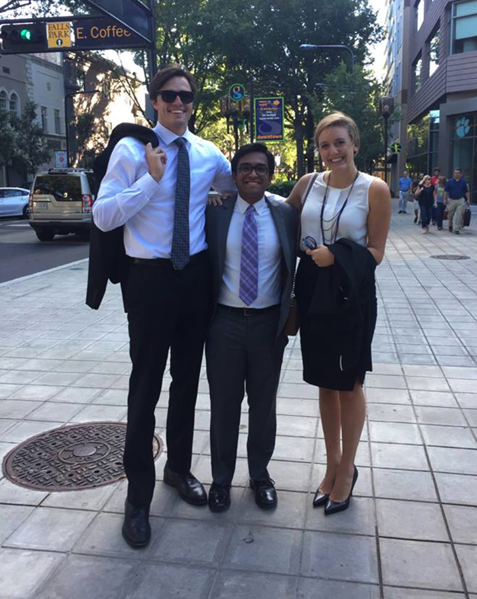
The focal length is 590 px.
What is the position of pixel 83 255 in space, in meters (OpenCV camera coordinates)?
(-3.72, -1.06, 14.25)

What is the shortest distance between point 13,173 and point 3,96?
4.93m

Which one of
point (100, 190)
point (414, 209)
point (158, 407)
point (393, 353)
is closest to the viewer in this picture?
point (100, 190)

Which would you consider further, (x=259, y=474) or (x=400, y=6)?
(x=400, y=6)

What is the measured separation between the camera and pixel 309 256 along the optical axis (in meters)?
2.92

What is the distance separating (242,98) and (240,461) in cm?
1851

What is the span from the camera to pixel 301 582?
2465 mm

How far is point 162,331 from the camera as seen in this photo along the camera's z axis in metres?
2.81

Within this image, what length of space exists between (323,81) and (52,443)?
99.3ft

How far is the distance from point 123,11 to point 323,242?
7.82 m

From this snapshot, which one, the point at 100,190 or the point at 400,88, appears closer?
the point at 100,190

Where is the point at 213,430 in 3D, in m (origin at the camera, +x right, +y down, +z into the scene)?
(-0.13, 0.69, 3.13)

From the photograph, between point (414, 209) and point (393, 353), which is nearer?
point (393, 353)

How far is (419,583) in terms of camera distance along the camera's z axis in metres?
2.45

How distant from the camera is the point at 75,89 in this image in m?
42.3

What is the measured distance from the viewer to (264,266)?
2.91 metres

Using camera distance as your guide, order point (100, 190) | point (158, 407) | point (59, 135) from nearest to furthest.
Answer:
point (100, 190)
point (158, 407)
point (59, 135)

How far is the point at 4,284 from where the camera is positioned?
993 cm

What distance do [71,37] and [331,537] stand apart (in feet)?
38.7

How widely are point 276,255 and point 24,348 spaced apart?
4.00 metres

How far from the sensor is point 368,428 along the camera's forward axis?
4004mm

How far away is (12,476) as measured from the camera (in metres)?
3.40

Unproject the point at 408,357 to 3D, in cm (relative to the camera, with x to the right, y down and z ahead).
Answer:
(162, 55, 565)
